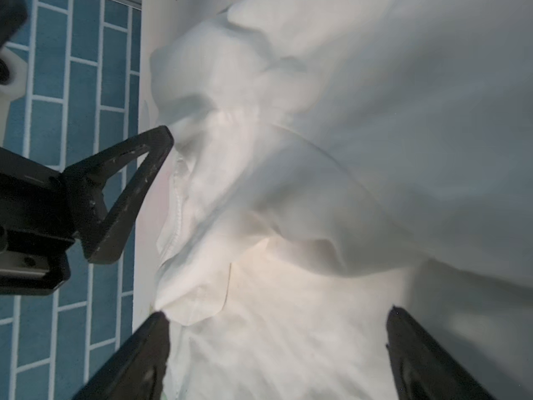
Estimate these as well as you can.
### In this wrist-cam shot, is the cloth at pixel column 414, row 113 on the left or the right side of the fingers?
To grasp the cloth at pixel column 414, row 113, the jaws have to slide right.

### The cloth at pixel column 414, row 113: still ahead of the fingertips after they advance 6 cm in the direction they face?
no

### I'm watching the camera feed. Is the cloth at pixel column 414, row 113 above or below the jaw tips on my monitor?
The cloth at pixel column 414, row 113 appears above the jaw tips in the image.

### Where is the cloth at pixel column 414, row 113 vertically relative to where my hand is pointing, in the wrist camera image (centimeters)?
In the tool frame, the up-or-down offset from the tool line to the cloth at pixel column 414, row 113 is 5.5 cm up.

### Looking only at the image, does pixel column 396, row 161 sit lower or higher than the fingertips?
Pixel column 396, row 161 is higher in the image.

